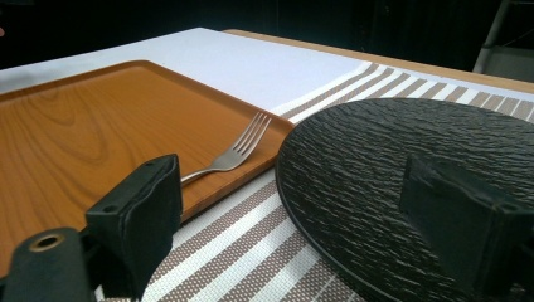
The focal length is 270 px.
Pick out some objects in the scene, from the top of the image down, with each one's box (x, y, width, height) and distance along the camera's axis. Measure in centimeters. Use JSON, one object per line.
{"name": "brown wooden tray", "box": [0, 62, 293, 214], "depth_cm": 27.5}
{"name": "striped placemat", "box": [144, 63, 390, 239], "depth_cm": 16.6}
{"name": "black round plate", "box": [276, 99, 258, 202], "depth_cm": 19.6}
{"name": "silver fork", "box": [181, 113, 90, 73], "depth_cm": 23.2}

